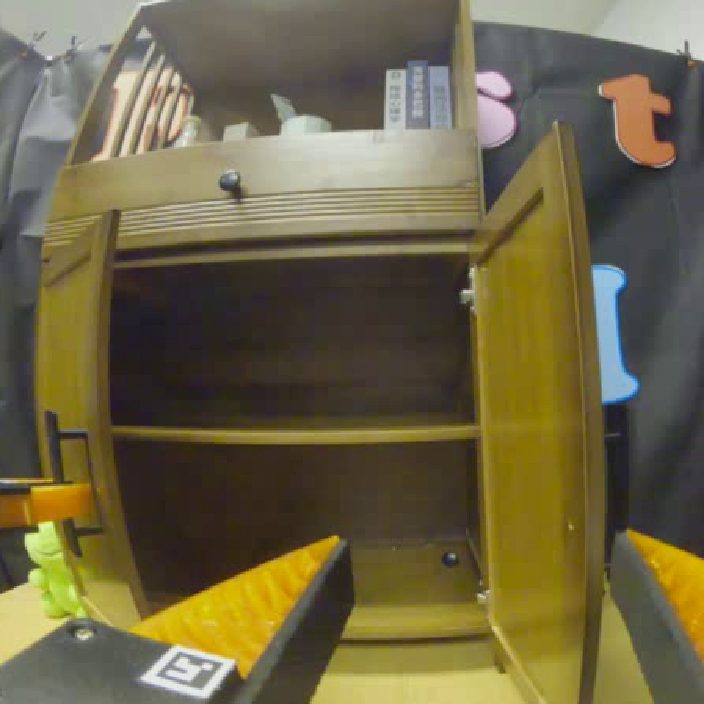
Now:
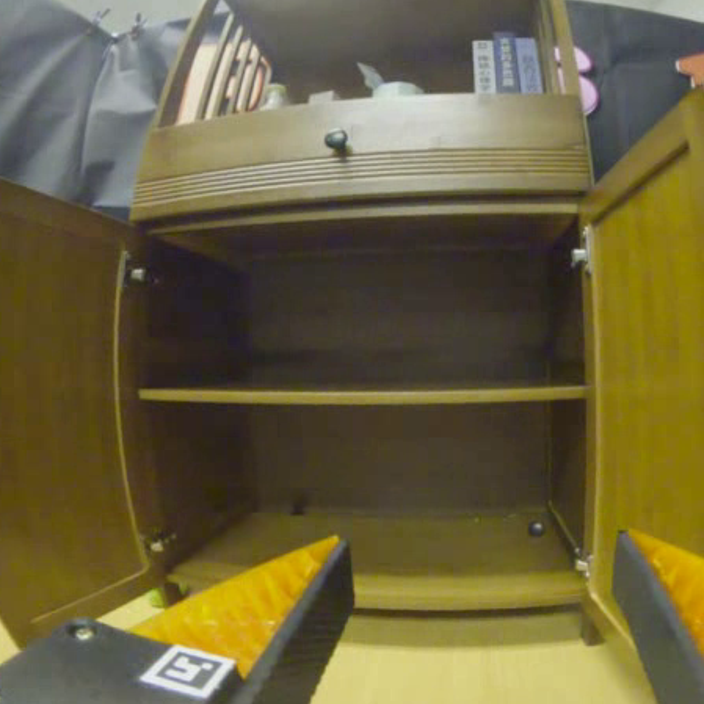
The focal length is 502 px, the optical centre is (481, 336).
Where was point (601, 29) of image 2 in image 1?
[524, 53]
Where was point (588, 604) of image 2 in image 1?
[492, 635]
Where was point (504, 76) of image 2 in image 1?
[414, 106]
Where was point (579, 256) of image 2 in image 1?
[467, 296]
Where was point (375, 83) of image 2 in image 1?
[286, 116]
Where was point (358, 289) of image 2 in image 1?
[270, 322]
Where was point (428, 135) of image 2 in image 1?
[322, 175]
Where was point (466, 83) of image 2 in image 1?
[375, 116]
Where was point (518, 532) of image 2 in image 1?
[434, 562]
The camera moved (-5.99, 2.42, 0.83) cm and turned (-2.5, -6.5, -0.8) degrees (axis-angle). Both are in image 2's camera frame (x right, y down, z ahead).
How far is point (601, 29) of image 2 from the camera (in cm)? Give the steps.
In image 1: (524, 53)
Lens distortion: too large to triangulate
Estimated depth ~ 97.6 cm
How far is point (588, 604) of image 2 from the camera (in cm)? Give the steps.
In image 1: (492, 635)
Lens distortion: too large to triangulate
Estimated depth ~ 53.6 cm
